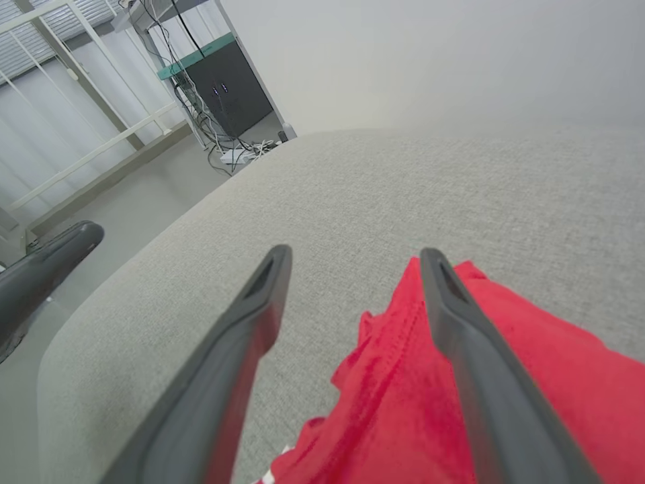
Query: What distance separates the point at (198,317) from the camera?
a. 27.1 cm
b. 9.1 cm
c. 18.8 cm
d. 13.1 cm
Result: a
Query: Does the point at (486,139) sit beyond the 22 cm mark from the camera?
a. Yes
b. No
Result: a
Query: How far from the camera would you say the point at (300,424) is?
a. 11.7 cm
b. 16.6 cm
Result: b
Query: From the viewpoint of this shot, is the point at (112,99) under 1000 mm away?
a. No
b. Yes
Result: a
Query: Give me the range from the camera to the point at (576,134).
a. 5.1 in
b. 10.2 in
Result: b
